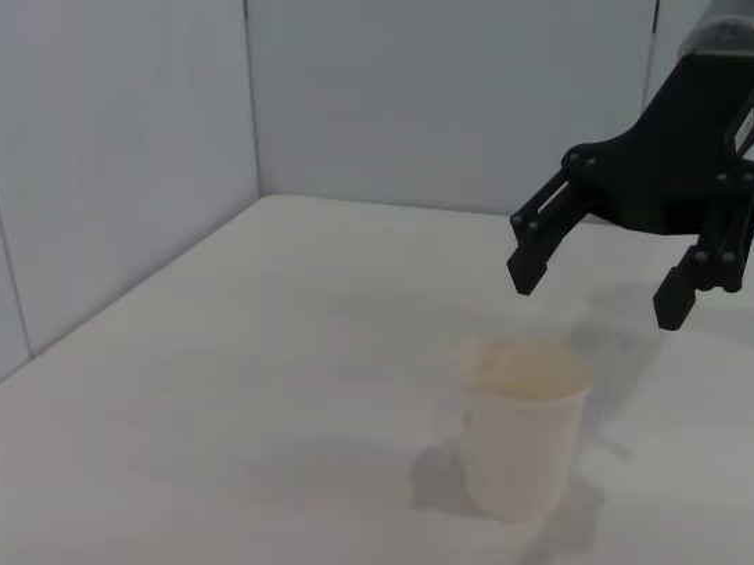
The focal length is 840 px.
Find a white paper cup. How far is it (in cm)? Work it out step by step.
Position in the image: (521, 436)
Edges: (518, 523), (529, 339)
Size in pixels = sqrt((529 - 518)^2 + (523 - 339)^2) = 184 px
True size ≈ 10.1 cm
Depth = focal length * true size / size in pixels = 840 * 10.1 / 184 = 46.1 cm
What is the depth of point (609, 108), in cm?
81.3
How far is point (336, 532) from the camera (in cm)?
44.8
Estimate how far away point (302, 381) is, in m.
0.586
